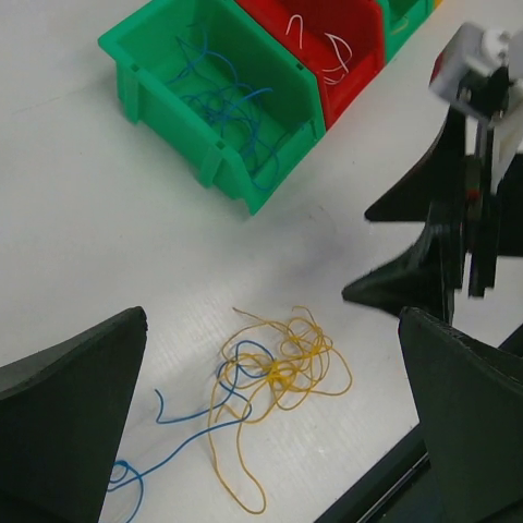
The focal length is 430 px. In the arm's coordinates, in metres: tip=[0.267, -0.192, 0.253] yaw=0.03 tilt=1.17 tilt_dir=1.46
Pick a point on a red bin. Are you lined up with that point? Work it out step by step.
Red bin: pixel (335, 37)
Spot straight below the gripper: (189, 355)
Gap right in the image ~ 0.135 m
Gap up in the image ~ 0.339 m
Image right, in the arm's axes = (cos(yaw), sin(yaw)) = (cos(0.03), sin(0.03)) = (1.000, 0.030)
Image up, in the arm's axes = (-sin(yaw), cos(yaw)) = (-0.030, 1.000)
Move = gap right * image right + gap up * image up = 0.135 * (1.000, 0.030) + 0.339 * (-0.030, 1.000) = (0.125, 0.343) m
Target = tip + move = (0.267, -0.192) + (0.125, 0.343) = (0.392, 0.151) m
Distance to move = sqrt(0.125**2 + 0.343**2) = 0.365 m
Lined up (within 0.02 m)? 0.365 >= 0.02, so no
